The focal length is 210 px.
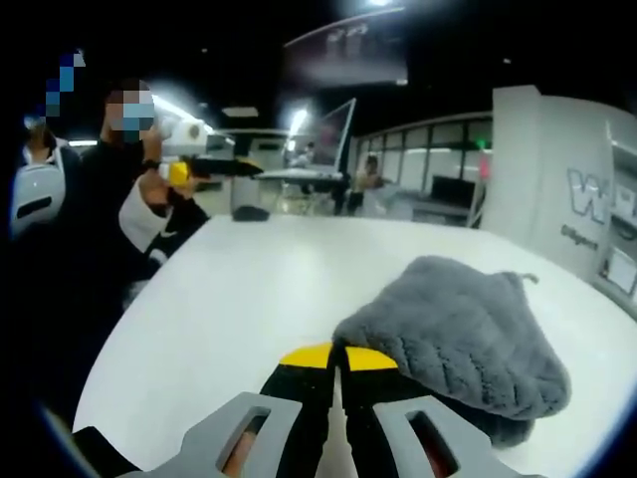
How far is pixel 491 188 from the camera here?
6.933 feet

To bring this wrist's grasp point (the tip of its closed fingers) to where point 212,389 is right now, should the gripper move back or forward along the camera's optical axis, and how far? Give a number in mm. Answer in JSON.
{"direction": "back", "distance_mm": 22}

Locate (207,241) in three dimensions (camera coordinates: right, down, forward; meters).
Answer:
(-0.237, -0.012, 0.359)

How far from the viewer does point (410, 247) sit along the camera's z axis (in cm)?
46.9

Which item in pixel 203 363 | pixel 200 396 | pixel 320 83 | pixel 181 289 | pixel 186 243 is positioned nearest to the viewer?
pixel 200 396

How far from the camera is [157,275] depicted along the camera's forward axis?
220 mm

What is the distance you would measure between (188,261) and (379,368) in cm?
30.9

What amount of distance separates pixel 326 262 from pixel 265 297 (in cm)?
13.5

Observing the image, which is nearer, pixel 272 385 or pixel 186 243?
pixel 272 385

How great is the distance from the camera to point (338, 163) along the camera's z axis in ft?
2.023

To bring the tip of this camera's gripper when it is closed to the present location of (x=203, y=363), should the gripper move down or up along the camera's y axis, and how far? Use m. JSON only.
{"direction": "down", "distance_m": 0.035}

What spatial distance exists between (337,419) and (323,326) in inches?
3.94

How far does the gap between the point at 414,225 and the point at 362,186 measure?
2.367 m

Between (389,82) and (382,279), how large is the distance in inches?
21.29

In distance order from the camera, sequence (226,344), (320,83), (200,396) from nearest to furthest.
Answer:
(200,396)
(226,344)
(320,83)

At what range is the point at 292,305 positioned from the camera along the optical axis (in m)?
0.221

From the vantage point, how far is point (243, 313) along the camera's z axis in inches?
7.62

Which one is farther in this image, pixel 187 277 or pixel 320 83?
pixel 320 83

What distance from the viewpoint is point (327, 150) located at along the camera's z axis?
26.02 inches

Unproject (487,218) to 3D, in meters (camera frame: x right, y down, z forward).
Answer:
(2.063, -0.385, 2.211)

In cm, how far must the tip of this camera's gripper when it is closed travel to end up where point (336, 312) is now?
9.3

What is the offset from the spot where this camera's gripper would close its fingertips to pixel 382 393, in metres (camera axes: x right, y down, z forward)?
(0.008, -0.001, -0.065)

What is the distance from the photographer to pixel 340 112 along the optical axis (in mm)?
607

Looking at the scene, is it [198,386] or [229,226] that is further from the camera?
[229,226]

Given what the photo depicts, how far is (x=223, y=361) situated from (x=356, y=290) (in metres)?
0.181

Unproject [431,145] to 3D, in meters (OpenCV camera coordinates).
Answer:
(2.115, -2.134, 3.700)

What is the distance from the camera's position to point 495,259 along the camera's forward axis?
46.7 centimetres
